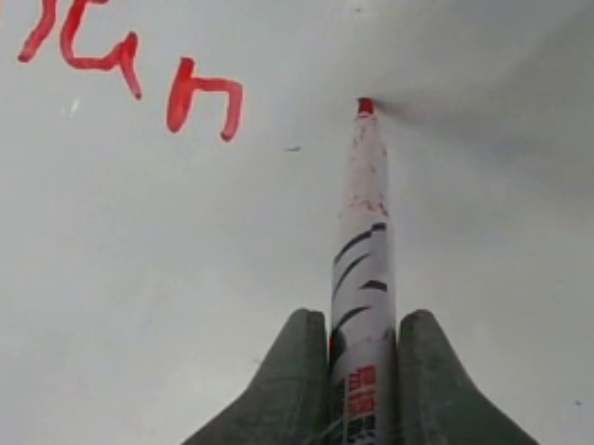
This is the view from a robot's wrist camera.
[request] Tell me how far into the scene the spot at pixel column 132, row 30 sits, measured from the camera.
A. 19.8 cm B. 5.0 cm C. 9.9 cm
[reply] A
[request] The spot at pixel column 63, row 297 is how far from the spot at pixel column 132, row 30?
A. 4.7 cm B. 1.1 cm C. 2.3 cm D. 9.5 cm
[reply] D
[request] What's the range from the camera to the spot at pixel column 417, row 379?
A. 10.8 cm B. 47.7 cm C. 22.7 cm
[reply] A
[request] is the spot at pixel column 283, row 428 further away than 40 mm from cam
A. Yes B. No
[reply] A
